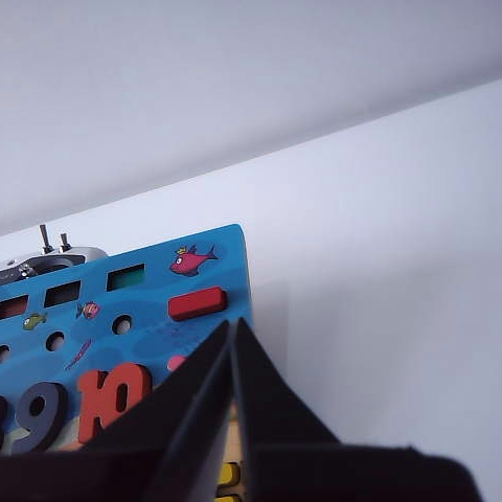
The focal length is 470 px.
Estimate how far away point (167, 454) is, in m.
0.08
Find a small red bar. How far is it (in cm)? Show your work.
Location: (199, 303)
Edge pixels: (167, 311), (226, 296)
Size in the image = sqrt((226 - 167)^2 + (311 - 296)^2) = 61 px
Actual size: about 3.4 cm
Distance = focal length * actual size / size in the image = 470 * 3.4 / 61 = 26.2 cm
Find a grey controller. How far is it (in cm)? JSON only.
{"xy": [20, 270], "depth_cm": 34.3}
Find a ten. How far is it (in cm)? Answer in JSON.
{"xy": [114, 397], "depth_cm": 24.6}
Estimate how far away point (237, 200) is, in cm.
49.2
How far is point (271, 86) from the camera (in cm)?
52.0
